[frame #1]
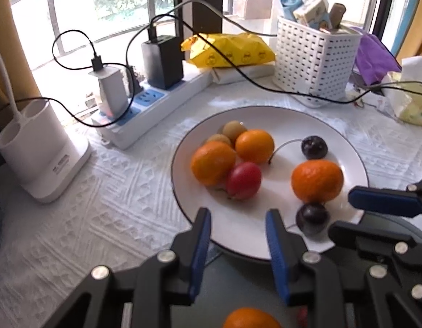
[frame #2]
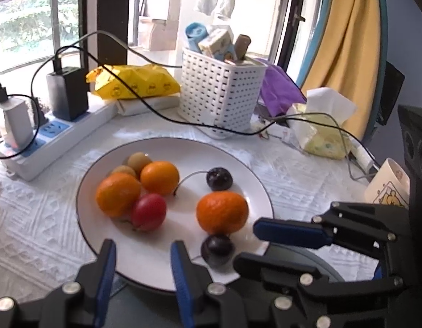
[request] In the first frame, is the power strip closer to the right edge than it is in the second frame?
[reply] Yes
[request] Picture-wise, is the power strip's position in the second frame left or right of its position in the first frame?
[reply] Left
